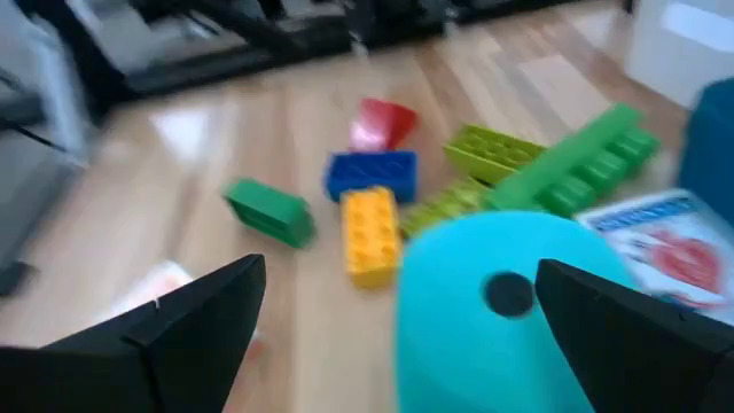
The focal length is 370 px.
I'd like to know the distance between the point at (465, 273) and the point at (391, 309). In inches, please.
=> 3.8 inches.
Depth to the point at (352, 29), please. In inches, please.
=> 16.7 inches.
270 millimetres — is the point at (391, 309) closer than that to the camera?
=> Yes.
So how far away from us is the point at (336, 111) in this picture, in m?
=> 0.366 metres.
